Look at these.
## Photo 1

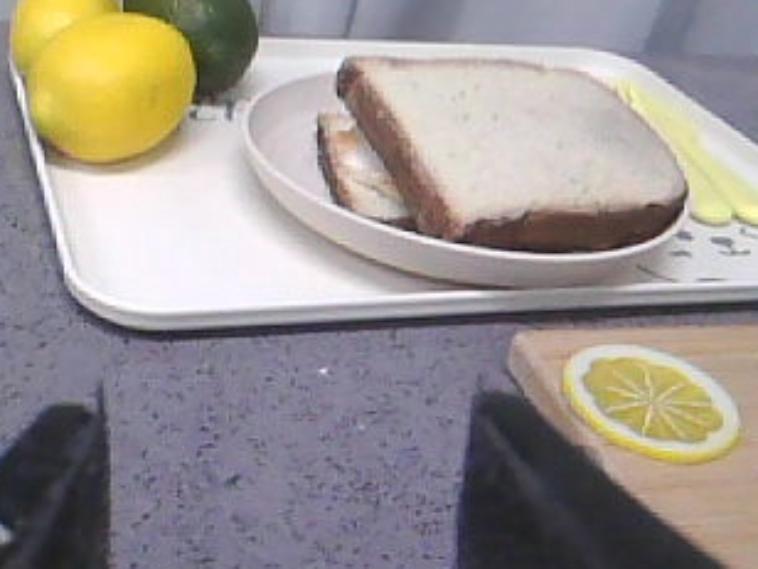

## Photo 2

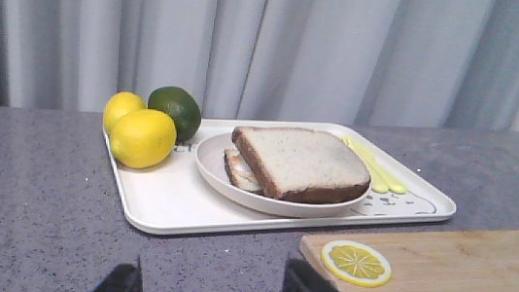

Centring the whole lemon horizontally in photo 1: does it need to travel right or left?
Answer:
Right
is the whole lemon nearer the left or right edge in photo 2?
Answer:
Left
